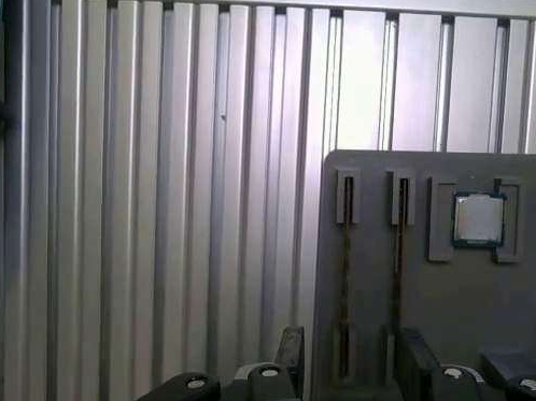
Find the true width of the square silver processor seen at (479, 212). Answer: 3.4 cm
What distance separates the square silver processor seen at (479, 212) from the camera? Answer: 28.5 cm
